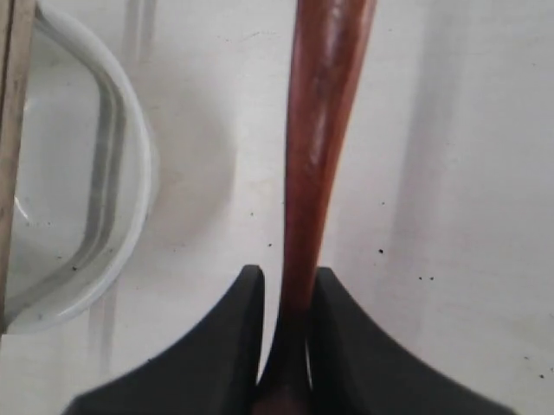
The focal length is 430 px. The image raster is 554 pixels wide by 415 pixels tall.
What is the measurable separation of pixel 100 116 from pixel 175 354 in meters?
0.16

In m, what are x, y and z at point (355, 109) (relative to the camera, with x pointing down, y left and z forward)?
(-0.036, -0.035, 0.188)

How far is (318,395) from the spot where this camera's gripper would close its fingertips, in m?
0.03

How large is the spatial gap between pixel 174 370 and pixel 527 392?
0.18 meters

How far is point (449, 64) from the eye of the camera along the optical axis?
0.18 m

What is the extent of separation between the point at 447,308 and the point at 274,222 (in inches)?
3.30

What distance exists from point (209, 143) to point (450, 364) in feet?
0.48

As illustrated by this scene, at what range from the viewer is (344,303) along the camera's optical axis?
9.4 cm

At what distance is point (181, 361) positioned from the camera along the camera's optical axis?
0.225 ft

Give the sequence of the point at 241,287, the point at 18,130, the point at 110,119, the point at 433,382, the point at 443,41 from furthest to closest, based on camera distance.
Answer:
the point at 110,119, the point at 443,41, the point at 18,130, the point at 241,287, the point at 433,382

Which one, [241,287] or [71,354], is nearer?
[241,287]

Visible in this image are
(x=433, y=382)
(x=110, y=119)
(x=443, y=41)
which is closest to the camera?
(x=433, y=382)

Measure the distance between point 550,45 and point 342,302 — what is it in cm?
14.8

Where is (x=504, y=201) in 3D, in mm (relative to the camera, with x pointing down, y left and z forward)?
(4, -94, 178)

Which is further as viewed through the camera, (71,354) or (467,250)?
(71,354)

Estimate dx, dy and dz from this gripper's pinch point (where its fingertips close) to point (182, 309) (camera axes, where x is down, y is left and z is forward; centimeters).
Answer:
(2.5, 4.8, 9.1)

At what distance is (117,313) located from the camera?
218mm

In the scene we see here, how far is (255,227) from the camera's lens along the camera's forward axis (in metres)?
0.20

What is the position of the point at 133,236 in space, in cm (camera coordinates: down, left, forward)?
(1.6, 5.1, 15.3)

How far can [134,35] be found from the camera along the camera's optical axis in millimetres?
209

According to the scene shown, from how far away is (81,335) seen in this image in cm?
22.3

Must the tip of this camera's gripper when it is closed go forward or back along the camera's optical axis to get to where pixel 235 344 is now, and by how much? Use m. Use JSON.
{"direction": "back", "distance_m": 0.045}

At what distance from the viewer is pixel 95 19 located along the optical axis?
0.697ft

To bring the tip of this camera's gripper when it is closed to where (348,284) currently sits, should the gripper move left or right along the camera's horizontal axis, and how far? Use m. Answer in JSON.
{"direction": "right", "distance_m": 0.031}

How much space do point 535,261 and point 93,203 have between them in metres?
0.20

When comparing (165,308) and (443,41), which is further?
(165,308)

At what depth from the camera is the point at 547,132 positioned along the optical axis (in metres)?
0.17
